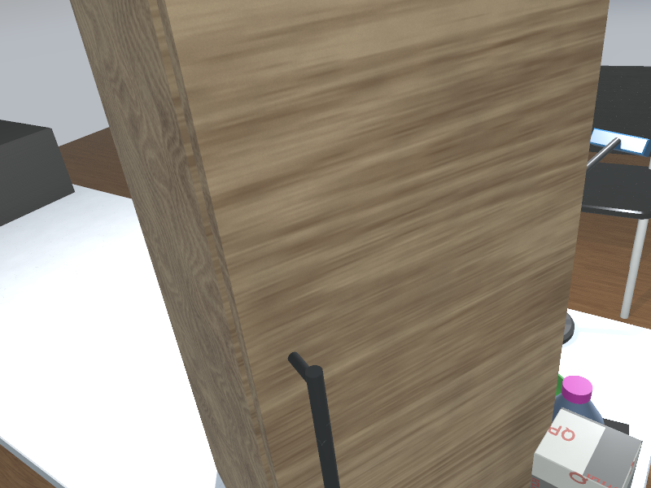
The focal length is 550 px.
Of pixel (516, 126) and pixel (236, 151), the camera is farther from pixel (516, 126).
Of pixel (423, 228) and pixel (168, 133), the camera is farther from pixel (423, 228).
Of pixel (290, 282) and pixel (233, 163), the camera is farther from pixel (290, 282).
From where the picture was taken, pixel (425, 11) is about 0.309 m away.
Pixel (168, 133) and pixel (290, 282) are 0.111 m apart.
